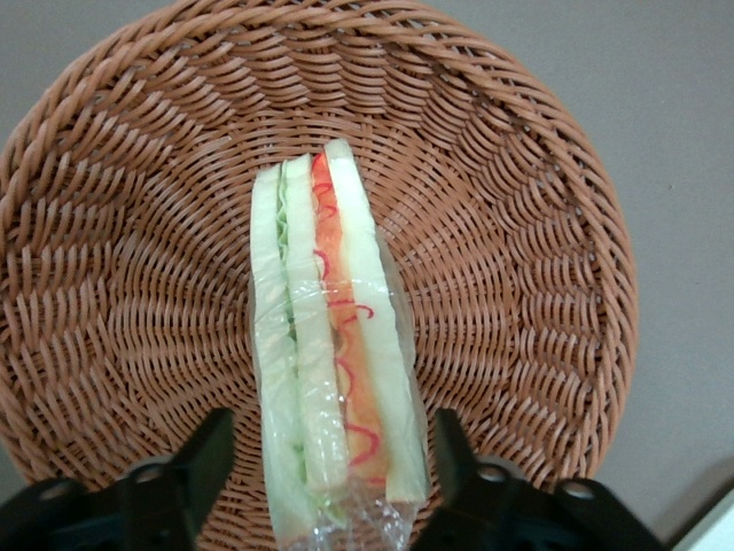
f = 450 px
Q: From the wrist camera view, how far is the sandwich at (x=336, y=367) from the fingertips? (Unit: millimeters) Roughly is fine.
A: 35 millimeters.
